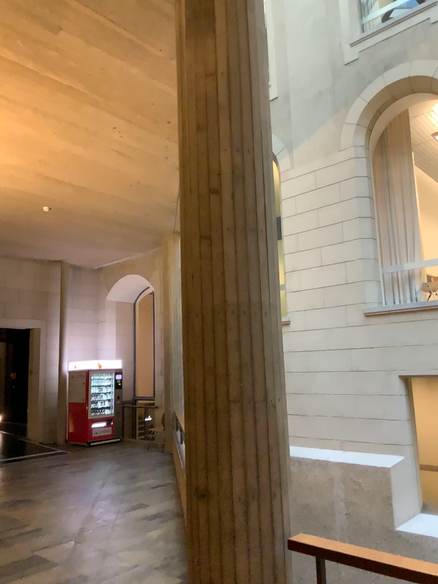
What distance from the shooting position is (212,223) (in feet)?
8.20

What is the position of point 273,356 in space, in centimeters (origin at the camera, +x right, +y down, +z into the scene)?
(28, 35, 243)

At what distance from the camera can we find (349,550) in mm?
2021

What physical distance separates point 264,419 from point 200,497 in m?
0.49

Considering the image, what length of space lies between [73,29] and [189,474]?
3.92 m

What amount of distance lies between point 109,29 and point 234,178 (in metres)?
2.80

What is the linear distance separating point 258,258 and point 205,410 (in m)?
0.81

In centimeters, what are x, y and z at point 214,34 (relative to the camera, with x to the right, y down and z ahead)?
(-2, -138, 266)

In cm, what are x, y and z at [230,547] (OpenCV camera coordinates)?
(6, 119, 221)

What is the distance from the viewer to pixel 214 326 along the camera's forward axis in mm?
2398

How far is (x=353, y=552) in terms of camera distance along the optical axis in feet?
6.55

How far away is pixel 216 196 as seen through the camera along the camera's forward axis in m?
2.51

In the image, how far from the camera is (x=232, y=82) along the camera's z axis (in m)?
2.62

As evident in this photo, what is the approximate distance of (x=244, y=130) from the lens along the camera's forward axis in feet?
8.52

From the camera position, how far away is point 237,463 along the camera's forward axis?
227 cm

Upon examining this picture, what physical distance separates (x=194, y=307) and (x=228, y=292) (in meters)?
0.20

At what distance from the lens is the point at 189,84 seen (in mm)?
2680
